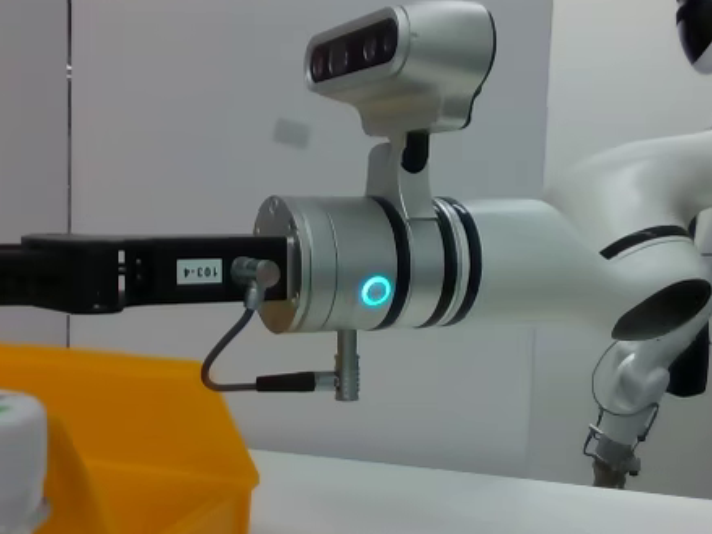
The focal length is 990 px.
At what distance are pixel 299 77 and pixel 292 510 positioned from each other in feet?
1.125

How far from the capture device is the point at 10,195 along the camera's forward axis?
75.0 cm

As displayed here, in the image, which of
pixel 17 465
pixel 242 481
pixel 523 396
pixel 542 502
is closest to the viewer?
pixel 17 465

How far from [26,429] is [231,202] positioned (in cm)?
65.6

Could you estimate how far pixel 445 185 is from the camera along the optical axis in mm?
777

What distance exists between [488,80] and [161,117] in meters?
0.266

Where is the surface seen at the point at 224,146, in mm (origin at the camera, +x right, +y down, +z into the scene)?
(-107, -98, 804)

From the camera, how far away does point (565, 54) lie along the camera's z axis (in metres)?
2.469

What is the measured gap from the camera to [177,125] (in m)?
0.809

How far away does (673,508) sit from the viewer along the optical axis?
2.248 feet

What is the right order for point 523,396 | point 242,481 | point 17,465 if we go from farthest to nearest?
point 523,396
point 242,481
point 17,465

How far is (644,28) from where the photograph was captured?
243.7cm

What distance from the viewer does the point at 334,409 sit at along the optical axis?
803mm

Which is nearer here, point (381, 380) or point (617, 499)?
point (617, 499)

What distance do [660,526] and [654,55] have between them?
6.497ft

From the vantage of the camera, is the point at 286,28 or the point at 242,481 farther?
the point at 286,28

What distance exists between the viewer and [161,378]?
1.711 ft

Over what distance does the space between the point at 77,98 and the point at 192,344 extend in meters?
0.226

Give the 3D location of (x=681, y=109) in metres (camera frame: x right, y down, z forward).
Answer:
(0.782, -0.378, 2.434)

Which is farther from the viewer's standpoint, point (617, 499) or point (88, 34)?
point (88, 34)

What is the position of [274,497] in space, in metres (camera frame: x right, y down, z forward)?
(-0.056, 0.159, 0.675)

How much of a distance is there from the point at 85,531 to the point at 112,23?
1.720 feet

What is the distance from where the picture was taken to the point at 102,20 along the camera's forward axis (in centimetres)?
81.2
